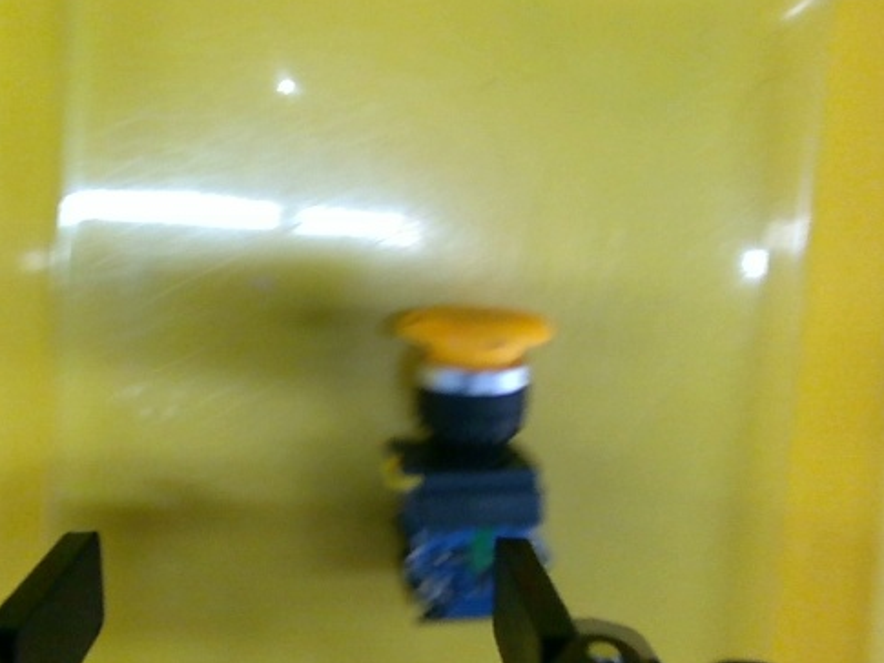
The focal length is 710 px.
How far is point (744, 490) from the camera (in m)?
0.22
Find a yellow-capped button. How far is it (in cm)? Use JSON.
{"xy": [462, 336], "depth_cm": 18.4}
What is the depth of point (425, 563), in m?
0.18
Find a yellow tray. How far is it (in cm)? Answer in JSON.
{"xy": [256, 108], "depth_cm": 19.4}
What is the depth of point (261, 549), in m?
0.20
